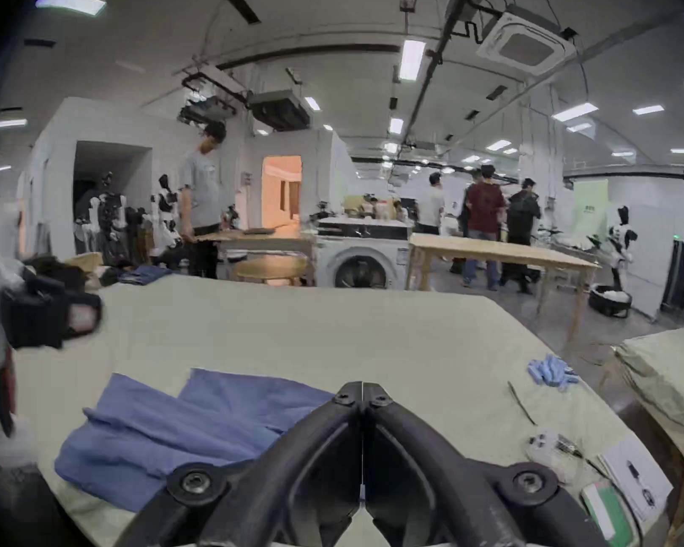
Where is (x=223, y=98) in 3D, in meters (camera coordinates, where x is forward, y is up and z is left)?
(4.305, 4.138, 2.890)

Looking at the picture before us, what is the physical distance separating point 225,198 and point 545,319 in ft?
22.737

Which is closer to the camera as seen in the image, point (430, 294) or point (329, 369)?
point (329, 369)

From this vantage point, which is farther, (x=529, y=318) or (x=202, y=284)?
(x=529, y=318)

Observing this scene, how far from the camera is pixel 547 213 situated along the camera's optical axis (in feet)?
14.506

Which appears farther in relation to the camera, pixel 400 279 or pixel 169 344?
pixel 400 279

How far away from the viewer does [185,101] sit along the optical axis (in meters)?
4.010

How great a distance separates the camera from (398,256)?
145.9 centimetres

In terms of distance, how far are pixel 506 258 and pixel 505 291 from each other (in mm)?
2020

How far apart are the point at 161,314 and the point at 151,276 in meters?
0.510

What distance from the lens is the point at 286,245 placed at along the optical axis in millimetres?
1609

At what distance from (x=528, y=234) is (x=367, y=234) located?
321.5 cm

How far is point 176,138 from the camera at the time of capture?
4120 mm

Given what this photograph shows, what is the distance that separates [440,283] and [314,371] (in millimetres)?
3075

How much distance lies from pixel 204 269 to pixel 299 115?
4979 millimetres

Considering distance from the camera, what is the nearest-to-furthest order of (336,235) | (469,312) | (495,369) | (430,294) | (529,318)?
(495,369) → (469,312) → (430,294) → (336,235) → (529,318)

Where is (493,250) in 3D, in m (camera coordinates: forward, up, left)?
(1.416, 0.161, -1.026)

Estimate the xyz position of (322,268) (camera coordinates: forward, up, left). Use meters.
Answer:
(1.550, 0.032, 0.125)

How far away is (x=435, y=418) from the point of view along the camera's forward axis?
37.3 centimetres

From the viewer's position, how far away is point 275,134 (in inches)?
232.52

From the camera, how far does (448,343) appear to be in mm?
644

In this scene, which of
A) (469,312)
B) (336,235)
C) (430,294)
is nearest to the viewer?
(469,312)

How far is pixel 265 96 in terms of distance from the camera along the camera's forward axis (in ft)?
13.959
